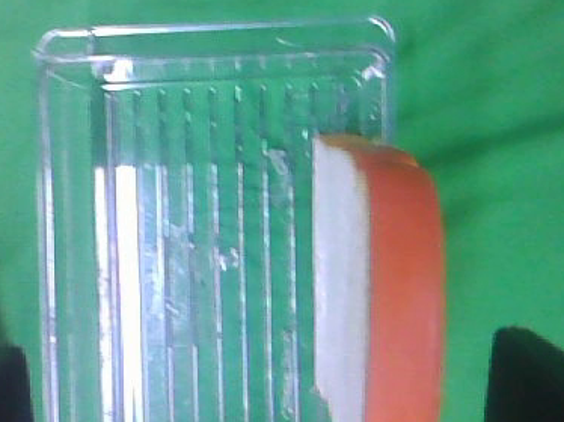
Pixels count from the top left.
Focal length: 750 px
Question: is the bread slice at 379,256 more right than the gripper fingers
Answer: Yes.

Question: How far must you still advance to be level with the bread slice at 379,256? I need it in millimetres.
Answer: 73 millimetres.

